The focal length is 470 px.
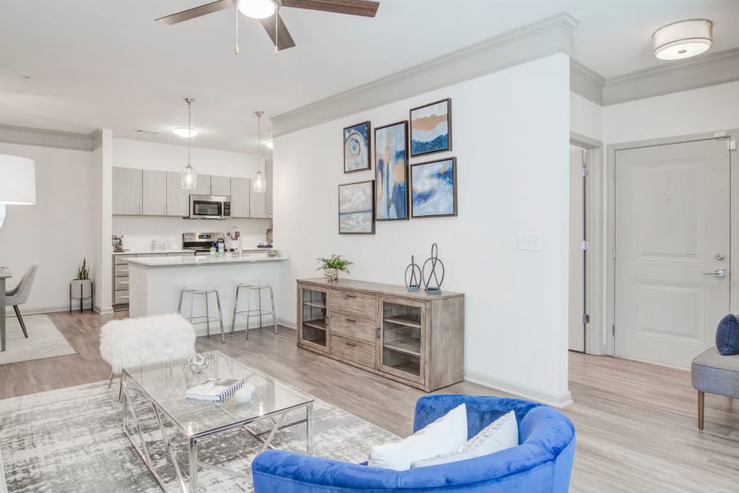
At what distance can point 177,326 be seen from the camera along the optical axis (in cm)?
323

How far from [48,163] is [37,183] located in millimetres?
365

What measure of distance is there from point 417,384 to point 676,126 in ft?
10.5

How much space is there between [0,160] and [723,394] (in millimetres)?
4910

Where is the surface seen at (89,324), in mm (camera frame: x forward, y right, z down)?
(6184, -3647, 1010)

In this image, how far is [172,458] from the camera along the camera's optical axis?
2.21 m

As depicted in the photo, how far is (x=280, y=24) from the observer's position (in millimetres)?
2864

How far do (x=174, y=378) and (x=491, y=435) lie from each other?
2.06m

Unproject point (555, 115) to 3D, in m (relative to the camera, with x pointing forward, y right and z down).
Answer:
(3.29, 1.32, -0.93)

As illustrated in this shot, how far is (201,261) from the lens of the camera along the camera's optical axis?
543cm

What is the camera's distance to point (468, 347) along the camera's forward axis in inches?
154

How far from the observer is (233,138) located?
748 cm

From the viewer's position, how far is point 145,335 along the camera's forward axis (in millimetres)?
3068

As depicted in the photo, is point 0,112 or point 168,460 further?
point 0,112

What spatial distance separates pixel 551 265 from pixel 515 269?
295 mm

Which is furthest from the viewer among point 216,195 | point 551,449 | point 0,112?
point 216,195

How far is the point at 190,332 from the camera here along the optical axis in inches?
129

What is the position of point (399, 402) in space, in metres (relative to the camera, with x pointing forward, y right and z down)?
(3.39, 0.22, 1.12)

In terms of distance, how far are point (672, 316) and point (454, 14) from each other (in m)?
3.26

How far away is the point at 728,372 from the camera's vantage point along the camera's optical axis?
276 cm

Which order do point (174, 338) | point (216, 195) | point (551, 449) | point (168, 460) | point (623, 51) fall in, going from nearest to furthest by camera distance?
1. point (551, 449)
2. point (168, 460)
3. point (174, 338)
4. point (623, 51)
5. point (216, 195)

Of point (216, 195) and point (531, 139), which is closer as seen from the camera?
point (531, 139)

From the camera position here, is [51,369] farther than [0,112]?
No
